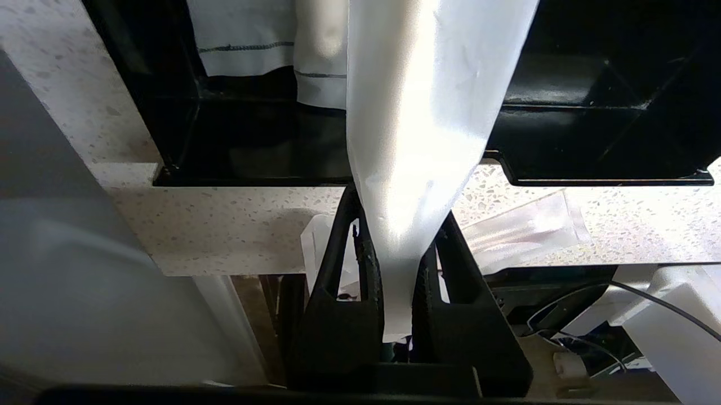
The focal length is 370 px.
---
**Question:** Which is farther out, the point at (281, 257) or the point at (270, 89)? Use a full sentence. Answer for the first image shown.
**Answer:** Comparing the point at (281, 257) with the point at (270, 89), the object at greater depth is the point at (281, 257).

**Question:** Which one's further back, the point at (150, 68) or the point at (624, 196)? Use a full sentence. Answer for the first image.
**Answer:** Of the point at (150, 68) and the point at (624, 196), the one farther from the camera is the point at (624, 196).

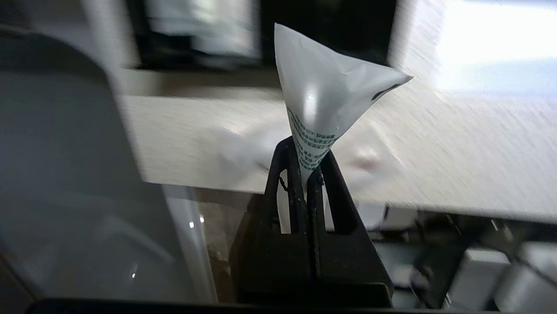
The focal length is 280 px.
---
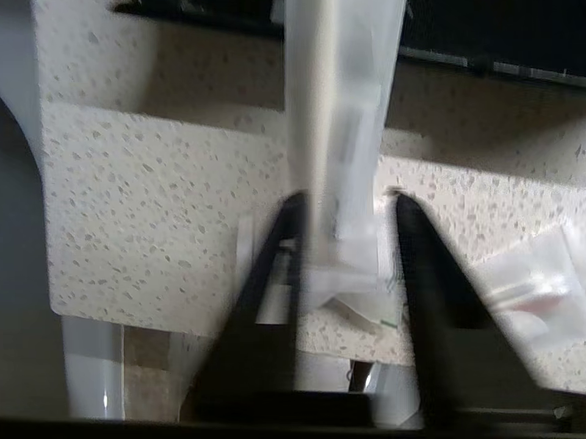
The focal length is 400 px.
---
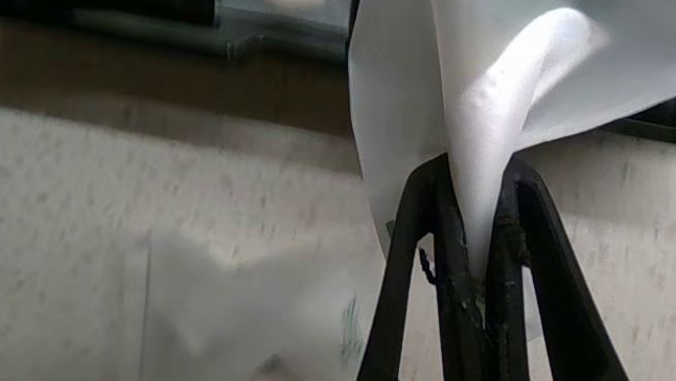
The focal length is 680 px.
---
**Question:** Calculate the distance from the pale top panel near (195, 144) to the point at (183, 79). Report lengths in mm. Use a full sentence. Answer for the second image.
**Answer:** The pale top panel near (195, 144) and the point at (183, 79) sit about 73 mm from each other.

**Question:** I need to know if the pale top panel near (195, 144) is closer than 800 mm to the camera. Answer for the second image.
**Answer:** Yes

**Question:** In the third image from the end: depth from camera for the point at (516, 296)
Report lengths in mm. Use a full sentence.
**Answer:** By my estimate, the point at (516, 296) is 401 mm from the camera.

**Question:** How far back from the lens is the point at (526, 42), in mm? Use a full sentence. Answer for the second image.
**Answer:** The range from the camera to the point at (526, 42) is 223 mm.

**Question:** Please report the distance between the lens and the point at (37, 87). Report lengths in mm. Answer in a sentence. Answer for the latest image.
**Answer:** The distance from the camera to the point at (37, 87) comes out to 236 mm.

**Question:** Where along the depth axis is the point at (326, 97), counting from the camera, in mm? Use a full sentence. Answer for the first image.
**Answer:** The picture puts the point at (326, 97) at a depth of 137 mm.

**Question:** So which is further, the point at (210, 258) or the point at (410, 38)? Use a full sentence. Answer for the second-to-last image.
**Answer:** Seen from the camera, of the point at (210, 258) and the point at (410, 38) the further one is the point at (210, 258).

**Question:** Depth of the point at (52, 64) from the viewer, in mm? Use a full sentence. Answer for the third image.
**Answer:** Measured from the camera, the point at (52, 64) is 193 mm away.

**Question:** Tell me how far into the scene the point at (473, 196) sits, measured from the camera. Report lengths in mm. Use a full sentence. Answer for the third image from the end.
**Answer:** By my estimate, the point at (473, 196) is 301 mm from the camera.

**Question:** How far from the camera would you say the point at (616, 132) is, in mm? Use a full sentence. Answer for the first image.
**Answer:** The z-distance from the camera to the point at (616, 132) is 152 mm.

